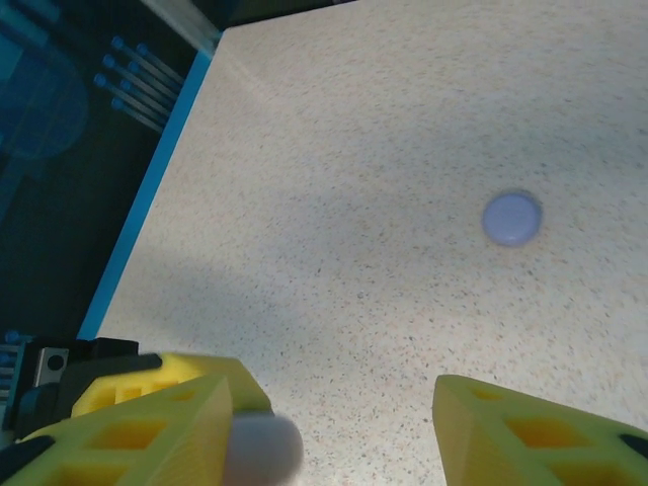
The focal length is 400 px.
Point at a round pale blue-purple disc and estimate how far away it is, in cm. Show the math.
Location: (511, 218)
Edge pixels: (511, 192), (511, 246)
Apparent size = 246 - 192 = 54 px
Physical size ≈ 4.9 cm
Depth = focal length · physical size / apparent size = 400 · 4.9 / 54 = 36.3 cm
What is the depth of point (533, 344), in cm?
33.0
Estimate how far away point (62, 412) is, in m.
0.141
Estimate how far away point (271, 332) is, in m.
0.475
